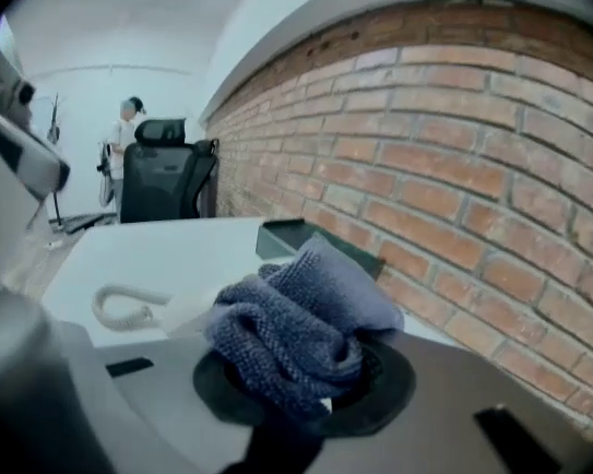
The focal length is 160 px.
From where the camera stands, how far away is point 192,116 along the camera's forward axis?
1.914 meters

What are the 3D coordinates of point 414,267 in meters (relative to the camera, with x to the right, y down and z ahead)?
(0.218, 0.057, 0.263)

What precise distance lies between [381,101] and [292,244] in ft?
1.185

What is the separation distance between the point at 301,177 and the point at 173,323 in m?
0.463

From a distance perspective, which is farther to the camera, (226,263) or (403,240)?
(226,263)

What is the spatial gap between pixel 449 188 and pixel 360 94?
0.292 meters

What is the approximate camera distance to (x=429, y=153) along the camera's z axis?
0.716ft

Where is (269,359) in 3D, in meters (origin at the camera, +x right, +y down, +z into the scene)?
(-0.011, 0.048, 0.057)

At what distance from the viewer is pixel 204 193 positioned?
1698 millimetres

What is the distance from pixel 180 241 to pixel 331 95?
55.8cm

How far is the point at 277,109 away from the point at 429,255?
0.704m

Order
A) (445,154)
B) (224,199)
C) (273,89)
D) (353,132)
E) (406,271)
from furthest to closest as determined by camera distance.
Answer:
(224,199) > (273,89) > (353,132) > (406,271) > (445,154)

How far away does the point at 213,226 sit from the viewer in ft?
1.622

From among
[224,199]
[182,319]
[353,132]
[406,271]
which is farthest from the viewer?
[224,199]

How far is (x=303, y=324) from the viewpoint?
63 mm

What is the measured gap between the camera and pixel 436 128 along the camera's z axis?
19.9 cm

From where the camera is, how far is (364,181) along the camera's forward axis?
0.329 metres

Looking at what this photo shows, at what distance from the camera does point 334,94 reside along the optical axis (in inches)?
13.90

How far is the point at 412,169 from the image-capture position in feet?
0.814

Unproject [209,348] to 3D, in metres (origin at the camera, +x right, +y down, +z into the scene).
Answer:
(-0.036, 0.045, 0.056)

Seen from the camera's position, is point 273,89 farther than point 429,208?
Yes

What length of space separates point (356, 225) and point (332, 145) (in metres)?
0.215

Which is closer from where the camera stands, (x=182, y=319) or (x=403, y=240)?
(x=182, y=319)
